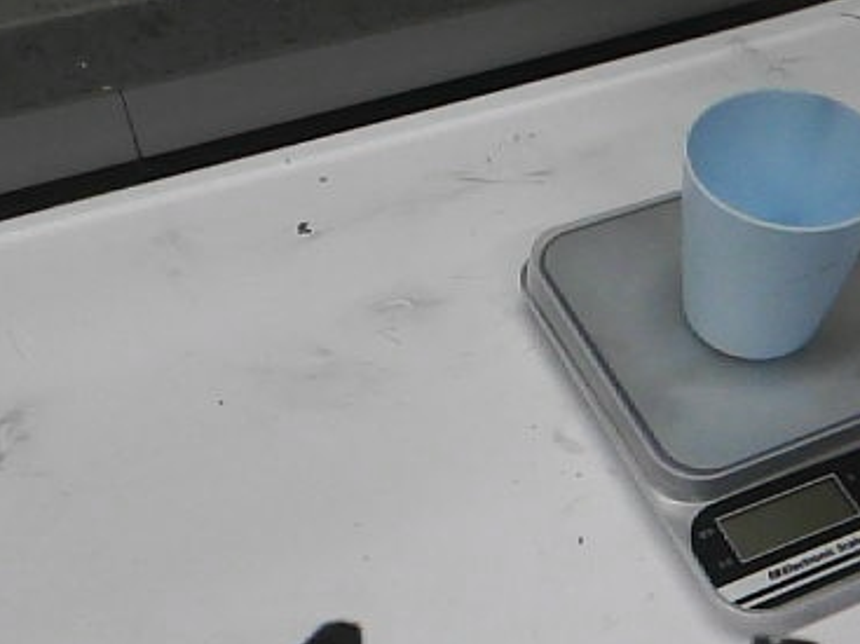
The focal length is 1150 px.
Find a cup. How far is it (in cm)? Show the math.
Position in the image: (790, 172)
Opposite edges: (788, 92), (788, 352)
Apparent size = 352 - 92 = 260 px
True size: about 9.8 cm
Distance = focal length * true size / apparent size = 1150 * 9.8 / 260 = 43.3 cm
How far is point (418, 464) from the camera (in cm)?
46.9
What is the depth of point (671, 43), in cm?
65.9
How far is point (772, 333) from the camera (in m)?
0.44
